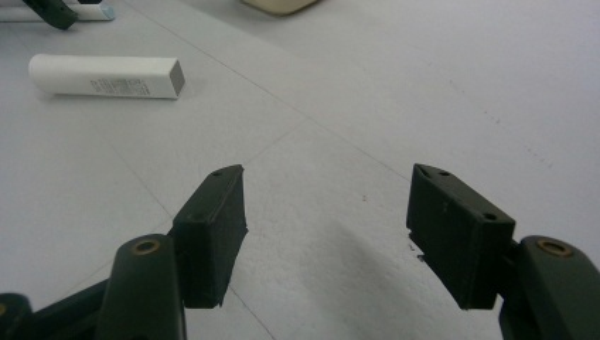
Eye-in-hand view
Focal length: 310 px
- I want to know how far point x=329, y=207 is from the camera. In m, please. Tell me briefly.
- I'd estimate 0.144 m.
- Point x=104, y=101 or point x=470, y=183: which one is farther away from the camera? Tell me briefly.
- Point x=104, y=101 is farther.
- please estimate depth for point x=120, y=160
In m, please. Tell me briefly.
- Roughly 0.166 m.
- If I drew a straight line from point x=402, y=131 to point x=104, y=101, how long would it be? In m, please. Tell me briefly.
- About 0.187 m apart.
